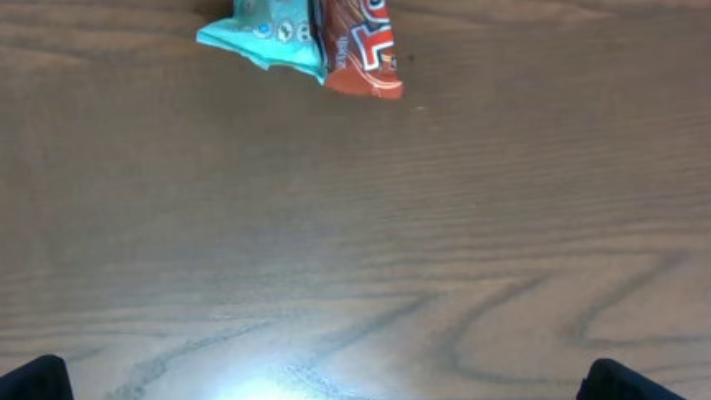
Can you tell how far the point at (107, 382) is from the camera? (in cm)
Close to 32.4 cm.
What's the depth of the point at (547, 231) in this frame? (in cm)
38.4 cm from the camera.
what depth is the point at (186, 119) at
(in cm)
Roughly 34.0 cm.
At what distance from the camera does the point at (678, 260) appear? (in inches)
It's 15.9 in away.
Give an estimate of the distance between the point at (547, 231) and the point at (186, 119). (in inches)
My estimate is 10.2 in.
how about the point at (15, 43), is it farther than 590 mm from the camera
No
